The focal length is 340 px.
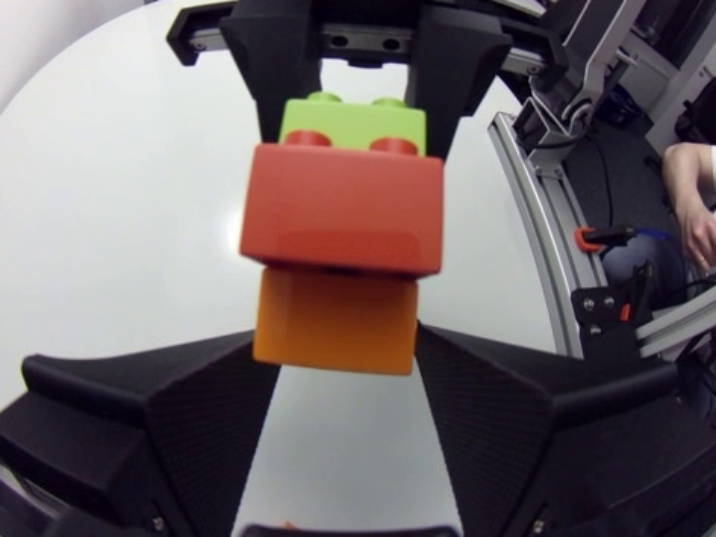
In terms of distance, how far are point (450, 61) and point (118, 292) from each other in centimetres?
32.5

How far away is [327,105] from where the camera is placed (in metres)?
0.069

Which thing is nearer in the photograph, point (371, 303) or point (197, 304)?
point (371, 303)

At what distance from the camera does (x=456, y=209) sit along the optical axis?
1.242 ft

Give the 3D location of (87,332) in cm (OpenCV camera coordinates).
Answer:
(-25.3, 6.6, 24.6)

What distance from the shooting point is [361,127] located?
0.069 m

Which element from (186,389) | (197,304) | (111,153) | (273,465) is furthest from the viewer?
(111,153)

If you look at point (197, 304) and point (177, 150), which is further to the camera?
point (177, 150)

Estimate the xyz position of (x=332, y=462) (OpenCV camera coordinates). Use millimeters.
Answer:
(-20, 158, 248)

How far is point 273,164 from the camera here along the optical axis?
0.173ft

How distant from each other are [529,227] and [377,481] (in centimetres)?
32.3

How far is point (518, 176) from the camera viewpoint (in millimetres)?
401

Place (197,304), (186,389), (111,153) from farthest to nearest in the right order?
(111,153) > (197,304) > (186,389)

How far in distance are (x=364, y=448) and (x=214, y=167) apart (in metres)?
0.321

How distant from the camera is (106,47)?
16.82 inches

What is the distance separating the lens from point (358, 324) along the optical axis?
67 mm

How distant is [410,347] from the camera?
0.219ft

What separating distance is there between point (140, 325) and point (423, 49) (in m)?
0.302

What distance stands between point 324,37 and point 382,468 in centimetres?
29.4

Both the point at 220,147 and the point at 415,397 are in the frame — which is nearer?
the point at 415,397

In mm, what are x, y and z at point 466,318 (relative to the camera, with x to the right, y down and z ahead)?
(106, 50, 323)

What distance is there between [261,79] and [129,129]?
396 mm

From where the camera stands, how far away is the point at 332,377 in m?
0.279
